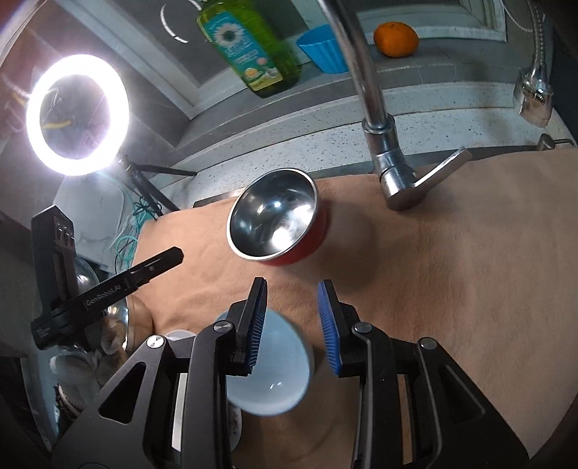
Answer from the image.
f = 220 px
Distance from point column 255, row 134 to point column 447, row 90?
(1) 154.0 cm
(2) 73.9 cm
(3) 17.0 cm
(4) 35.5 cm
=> 4
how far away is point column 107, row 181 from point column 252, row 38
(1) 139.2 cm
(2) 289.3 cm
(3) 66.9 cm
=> 3
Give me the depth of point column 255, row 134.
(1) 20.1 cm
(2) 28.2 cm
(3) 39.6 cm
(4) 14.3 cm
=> 3
